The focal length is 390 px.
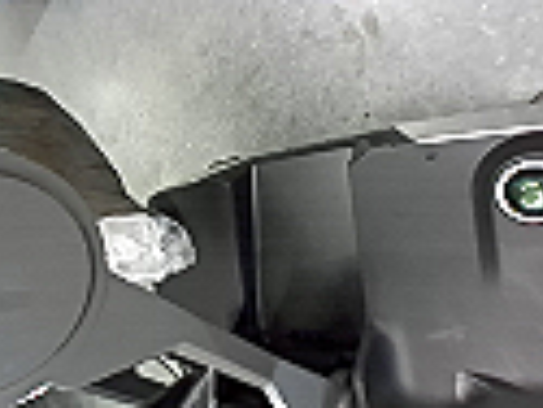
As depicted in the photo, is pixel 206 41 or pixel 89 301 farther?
pixel 206 41

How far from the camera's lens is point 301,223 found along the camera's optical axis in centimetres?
53.5

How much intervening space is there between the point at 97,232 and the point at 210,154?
0.706m

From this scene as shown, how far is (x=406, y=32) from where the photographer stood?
2.014ft

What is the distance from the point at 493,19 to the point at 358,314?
44.8cm

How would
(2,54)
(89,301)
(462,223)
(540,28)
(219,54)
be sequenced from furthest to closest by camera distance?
(2,54)
(219,54)
(540,28)
(462,223)
(89,301)

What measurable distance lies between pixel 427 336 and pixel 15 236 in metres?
0.364

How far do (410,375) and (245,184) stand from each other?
1.099ft

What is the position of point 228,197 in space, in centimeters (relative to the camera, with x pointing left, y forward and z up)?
(6.3, 57.3, 0.9)

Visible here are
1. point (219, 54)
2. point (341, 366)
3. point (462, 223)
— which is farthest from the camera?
point (219, 54)

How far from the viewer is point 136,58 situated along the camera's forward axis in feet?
3.382

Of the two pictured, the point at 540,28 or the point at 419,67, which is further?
the point at 419,67

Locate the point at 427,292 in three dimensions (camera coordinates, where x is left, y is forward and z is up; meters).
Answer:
(-0.157, 0.389, -0.089)

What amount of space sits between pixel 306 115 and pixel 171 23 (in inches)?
16.75

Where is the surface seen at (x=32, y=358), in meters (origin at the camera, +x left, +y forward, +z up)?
(0.129, 0.216, -0.084)

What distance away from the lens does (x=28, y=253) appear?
0.216 metres

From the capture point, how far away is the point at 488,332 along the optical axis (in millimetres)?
359

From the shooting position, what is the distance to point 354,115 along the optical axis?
2.287 feet

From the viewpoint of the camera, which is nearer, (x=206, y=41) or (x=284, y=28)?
(x=284, y=28)

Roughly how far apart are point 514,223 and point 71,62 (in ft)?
4.268

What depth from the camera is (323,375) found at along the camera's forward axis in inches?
17.47

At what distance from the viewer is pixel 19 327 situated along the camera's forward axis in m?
0.210

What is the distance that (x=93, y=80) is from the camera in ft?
3.866
